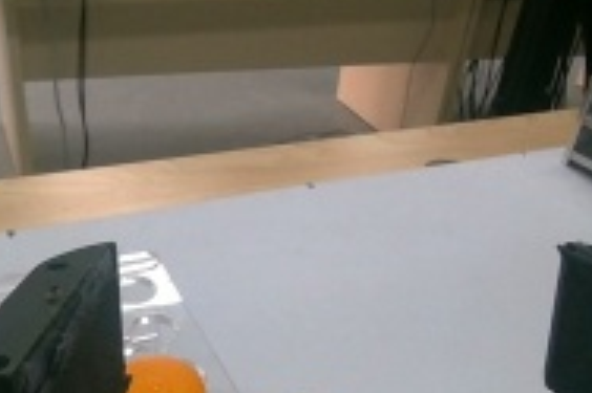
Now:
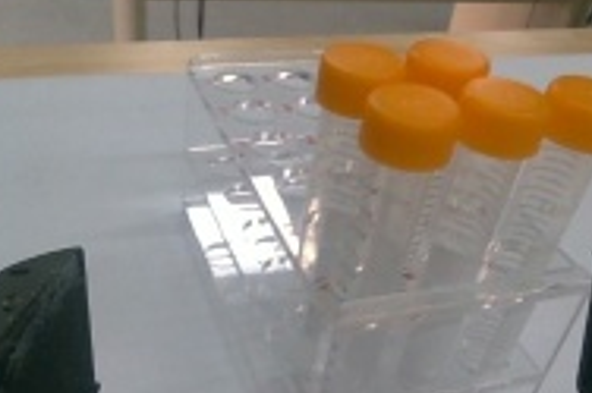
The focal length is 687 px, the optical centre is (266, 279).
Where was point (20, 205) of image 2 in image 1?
out of view
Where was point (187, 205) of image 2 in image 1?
out of view
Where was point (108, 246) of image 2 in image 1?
out of view
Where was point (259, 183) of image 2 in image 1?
out of view
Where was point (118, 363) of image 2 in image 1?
out of view
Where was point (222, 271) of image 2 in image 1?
out of view
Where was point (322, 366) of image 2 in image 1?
out of view
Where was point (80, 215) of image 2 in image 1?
out of view
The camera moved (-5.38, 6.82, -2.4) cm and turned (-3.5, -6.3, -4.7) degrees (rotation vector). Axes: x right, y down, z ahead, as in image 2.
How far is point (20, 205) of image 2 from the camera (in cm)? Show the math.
Match in image 1: out of view, so can't triangulate
Depth: about 30.8 cm
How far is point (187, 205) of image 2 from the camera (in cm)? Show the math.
Match in image 1: out of view, so can't triangulate
Depth: about 31.6 cm
